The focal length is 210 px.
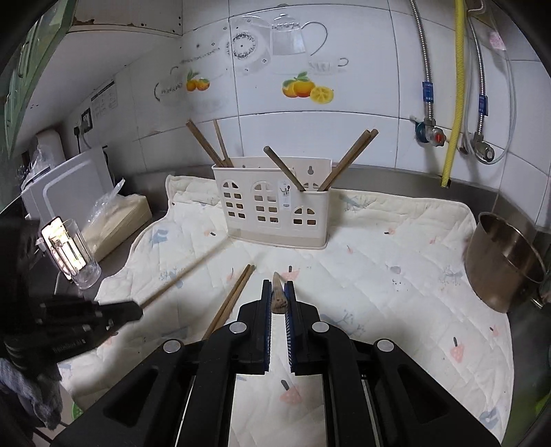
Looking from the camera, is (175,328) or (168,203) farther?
(168,203)

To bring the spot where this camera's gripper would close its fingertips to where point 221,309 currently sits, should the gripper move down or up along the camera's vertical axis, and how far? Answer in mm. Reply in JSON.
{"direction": "down", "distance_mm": 66}

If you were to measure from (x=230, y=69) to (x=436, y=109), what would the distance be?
43.7 centimetres

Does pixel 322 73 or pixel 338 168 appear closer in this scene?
pixel 338 168

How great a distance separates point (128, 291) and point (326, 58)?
0.563 meters

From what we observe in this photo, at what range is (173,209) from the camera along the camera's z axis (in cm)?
50.4

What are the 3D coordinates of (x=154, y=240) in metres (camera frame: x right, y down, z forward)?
(-0.267, 0.015, 0.414)

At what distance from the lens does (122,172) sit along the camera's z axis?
0.573 metres

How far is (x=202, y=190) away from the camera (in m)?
0.468

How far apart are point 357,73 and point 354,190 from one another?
24.5cm

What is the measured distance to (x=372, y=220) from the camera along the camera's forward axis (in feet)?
1.324

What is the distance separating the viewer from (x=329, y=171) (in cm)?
32.8

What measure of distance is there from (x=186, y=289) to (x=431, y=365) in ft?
1.186

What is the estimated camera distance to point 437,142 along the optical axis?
0.263 m

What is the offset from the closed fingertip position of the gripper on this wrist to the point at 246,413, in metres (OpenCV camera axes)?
(-0.030, 0.144, 0.025)

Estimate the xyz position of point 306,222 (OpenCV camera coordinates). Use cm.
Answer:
(5.1, -1.9, 34.3)

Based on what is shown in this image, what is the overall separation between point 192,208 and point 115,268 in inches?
9.42

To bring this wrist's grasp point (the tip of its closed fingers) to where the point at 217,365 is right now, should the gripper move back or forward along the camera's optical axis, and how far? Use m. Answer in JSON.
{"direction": "back", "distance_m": 0.072}

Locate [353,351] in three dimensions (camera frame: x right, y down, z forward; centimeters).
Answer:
(3.0, 4.5, 6.8)

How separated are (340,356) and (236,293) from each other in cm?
24.7

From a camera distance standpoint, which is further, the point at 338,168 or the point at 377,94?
the point at 377,94

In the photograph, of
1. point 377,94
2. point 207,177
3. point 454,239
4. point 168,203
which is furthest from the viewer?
point 168,203

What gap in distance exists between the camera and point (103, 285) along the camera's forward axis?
298mm

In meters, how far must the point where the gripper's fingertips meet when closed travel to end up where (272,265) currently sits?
0.214

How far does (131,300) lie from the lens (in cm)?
17.8

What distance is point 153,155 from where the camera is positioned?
51.0 centimetres

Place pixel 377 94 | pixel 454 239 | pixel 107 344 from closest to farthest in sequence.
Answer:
pixel 107 344 < pixel 377 94 < pixel 454 239
